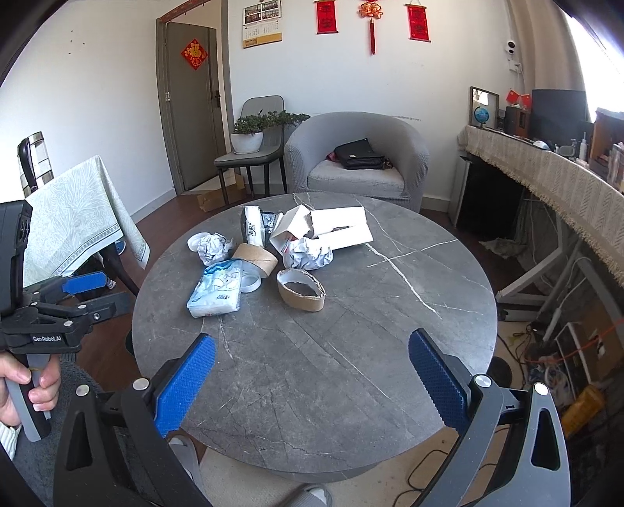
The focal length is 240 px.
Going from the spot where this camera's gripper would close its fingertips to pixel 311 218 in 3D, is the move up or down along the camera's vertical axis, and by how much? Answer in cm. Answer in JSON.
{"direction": "up", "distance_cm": 9.4}

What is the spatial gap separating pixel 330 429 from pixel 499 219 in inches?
67.29

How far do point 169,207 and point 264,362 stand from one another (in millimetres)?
2311

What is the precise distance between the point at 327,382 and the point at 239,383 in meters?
0.07

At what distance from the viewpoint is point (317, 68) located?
4.107ft

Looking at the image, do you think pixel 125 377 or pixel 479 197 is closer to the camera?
pixel 125 377

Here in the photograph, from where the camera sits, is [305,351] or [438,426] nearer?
[438,426]

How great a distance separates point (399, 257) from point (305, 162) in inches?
37.13

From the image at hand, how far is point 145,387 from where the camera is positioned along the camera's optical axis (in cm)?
6.0

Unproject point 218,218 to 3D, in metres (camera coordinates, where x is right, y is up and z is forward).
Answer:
(-0.179, 0.085, 0.429)

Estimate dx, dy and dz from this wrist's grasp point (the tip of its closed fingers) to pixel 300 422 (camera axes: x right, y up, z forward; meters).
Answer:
(-0.009, -0.082, 0.021)

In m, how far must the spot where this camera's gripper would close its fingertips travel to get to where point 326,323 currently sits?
0.10

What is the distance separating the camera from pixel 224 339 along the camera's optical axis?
0.699 feet

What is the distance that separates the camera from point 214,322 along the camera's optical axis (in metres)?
0.23

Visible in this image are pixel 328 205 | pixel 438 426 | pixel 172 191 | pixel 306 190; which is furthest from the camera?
pixel 172 191

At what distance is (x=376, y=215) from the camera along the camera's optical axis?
41.2cm

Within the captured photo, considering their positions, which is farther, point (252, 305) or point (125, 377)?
point (125, 377)

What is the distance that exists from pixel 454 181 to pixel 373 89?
85.1 cm

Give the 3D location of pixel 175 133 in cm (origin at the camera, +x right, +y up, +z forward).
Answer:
(-140.8, 134.3, 191.6)

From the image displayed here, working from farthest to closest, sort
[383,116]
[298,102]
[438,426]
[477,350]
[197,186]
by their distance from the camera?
[197,186] → [298,102] → [383,116] → [477,350] → [438,426]

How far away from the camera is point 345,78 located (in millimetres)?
1254

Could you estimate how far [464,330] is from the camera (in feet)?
0.67

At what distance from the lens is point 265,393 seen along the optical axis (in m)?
0.17

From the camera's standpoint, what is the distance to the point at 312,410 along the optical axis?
0.518ft

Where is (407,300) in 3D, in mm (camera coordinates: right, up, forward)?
(105, -41, 246)

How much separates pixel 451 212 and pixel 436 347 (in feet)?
5.68

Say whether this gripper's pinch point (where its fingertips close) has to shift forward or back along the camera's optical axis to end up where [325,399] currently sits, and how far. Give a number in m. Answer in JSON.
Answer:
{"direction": "forward", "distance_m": 0.035}
